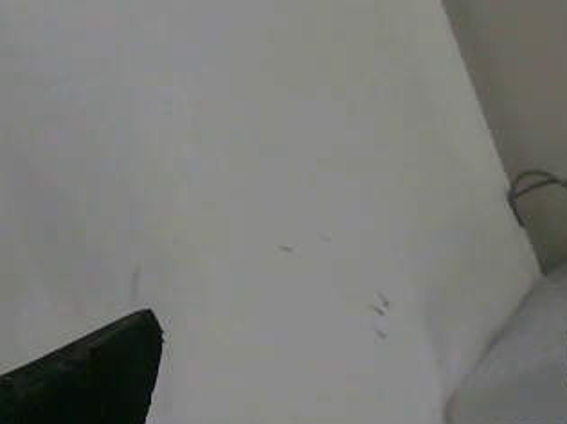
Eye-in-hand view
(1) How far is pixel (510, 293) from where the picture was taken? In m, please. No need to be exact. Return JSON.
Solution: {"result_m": 0.57}
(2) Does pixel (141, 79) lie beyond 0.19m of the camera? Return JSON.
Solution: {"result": true}
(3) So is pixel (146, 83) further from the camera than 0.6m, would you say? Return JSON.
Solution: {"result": false}
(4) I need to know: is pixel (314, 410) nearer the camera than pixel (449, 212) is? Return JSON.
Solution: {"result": true}
